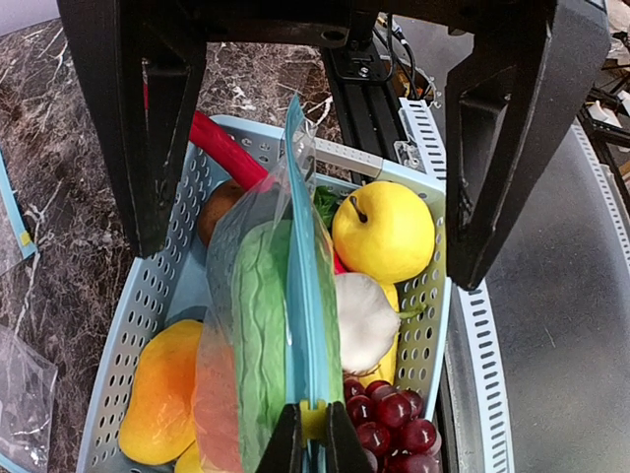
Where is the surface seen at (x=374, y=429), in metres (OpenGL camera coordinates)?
(0.036, -0.101, -0.158)

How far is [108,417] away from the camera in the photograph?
175 millimetres

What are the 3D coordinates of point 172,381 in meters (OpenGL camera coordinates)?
(-0.090, -0.096, -0.201)

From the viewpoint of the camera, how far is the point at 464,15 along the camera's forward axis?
72 mm

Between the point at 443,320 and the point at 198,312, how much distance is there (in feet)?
0.624

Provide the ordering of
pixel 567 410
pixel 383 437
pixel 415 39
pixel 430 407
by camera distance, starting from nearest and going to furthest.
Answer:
pixel 383 437 → pixel 430 407 → pixel 567 410 → pixel 415 39

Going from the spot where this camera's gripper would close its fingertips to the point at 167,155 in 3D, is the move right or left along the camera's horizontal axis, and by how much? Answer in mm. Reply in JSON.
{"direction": "left", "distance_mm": 43}

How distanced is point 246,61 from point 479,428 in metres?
0.489

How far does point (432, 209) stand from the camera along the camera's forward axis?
0.859 feet

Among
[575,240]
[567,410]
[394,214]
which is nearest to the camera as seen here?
[394,214]

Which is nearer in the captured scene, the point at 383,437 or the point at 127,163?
the point at 127,163

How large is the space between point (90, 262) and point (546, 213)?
0.533 meters

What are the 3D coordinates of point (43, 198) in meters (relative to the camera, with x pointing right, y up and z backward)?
(-0.278, 0.042, -0.281)

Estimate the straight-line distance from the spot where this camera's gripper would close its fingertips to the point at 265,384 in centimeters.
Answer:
1.9

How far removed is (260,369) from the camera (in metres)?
0.102

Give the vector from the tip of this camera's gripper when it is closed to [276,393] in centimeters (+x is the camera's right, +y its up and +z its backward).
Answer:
(-1.2, 0.5, -0.5)

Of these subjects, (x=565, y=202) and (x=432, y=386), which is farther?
(x=565, y=202)

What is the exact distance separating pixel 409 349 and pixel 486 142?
0.603 feet

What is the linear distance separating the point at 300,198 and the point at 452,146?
5.6 cm

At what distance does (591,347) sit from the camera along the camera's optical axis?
0.313 meters

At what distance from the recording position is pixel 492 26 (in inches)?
2.73

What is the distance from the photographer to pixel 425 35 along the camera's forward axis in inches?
18.07

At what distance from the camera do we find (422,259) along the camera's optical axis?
0.233 meters

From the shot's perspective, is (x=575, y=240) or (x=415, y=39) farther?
(x=415, y=39)

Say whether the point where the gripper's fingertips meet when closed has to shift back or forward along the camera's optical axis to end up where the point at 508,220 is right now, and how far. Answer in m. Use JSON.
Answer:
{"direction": "back", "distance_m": 0.022}

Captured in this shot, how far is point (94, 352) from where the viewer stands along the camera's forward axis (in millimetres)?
243

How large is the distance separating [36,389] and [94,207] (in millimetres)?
183
